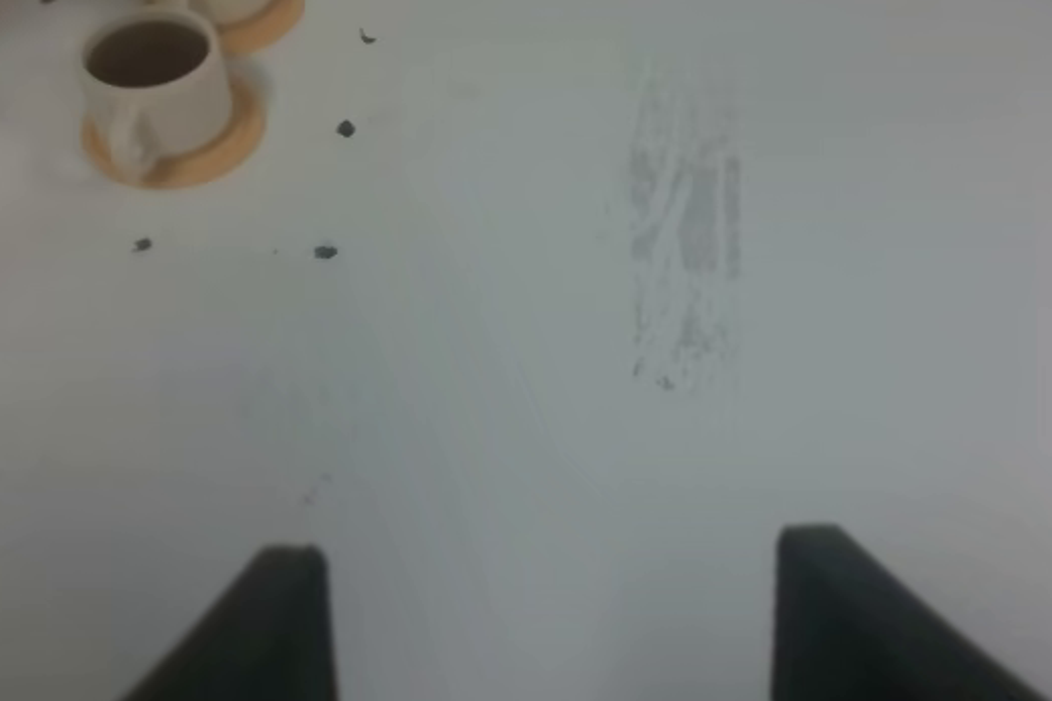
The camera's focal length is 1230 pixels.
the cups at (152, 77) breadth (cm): 5.6
